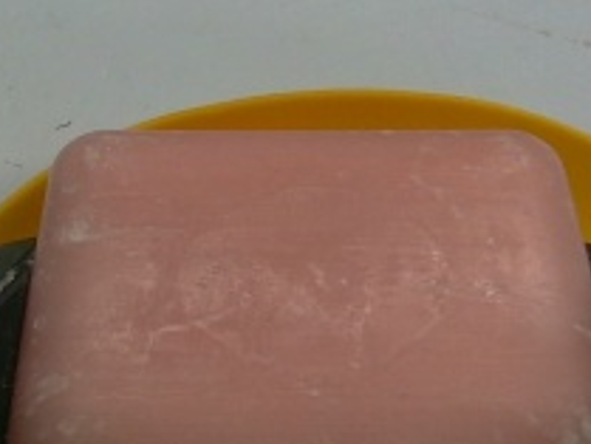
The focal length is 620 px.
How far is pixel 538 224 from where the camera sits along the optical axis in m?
0.074

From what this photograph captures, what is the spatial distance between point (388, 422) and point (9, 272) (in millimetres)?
49

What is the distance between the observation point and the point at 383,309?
68 mm

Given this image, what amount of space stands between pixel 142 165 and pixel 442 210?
1.42 inches

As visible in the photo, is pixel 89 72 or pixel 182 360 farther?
pixel 89 72

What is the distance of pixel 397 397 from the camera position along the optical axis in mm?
64

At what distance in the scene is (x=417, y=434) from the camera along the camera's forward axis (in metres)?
0.063

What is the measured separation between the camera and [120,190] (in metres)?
0.072

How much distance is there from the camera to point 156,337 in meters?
0.064

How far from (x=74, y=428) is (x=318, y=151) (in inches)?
1.66

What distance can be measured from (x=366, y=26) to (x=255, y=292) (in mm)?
144

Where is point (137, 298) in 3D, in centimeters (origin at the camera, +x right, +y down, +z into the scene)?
(-1.8, 0.8, 6.6)

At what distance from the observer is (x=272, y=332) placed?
0.066 metres

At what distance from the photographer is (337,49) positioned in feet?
0.614

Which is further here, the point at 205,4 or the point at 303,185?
the point at 205,4

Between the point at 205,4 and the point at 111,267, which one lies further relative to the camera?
the point at 205,4

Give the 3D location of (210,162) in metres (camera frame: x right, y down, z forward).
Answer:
(-0.010, -0.007, 0.074)

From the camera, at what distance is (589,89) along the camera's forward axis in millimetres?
192

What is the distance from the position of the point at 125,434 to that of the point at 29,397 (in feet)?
0.040

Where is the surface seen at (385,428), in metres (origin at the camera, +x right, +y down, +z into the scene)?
(0.009, 0.021, 0.062)
